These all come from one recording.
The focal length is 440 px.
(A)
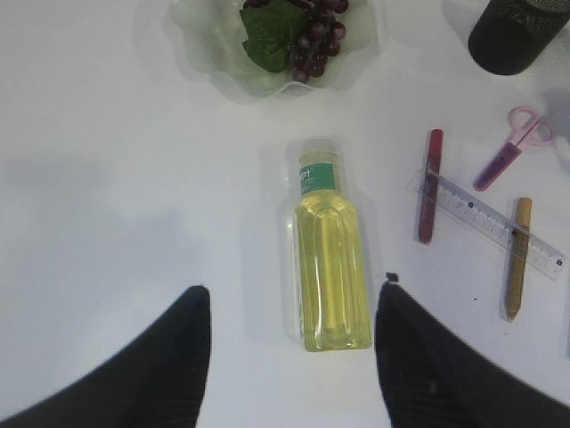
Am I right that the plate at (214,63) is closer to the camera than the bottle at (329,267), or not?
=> nope
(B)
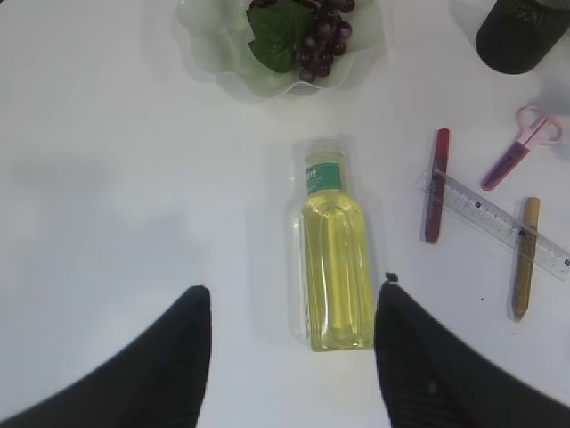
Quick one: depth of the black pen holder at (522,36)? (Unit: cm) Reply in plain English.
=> 46.5 centimeters.
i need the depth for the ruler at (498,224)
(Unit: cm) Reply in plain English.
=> Looks like 45.8 centimeters.
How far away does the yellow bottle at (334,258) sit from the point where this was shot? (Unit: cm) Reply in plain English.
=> It's roughly 39.5 centimeters from the lens.
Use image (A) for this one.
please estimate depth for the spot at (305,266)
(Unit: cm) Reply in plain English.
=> Close to 39.4 centimeters.
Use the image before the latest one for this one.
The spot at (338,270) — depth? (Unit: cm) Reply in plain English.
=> Looks like 40.6 centimeters.
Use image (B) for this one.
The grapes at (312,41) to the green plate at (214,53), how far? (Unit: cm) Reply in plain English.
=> Estimated: 10.9 centimeters.
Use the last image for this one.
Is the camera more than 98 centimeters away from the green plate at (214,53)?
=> nope
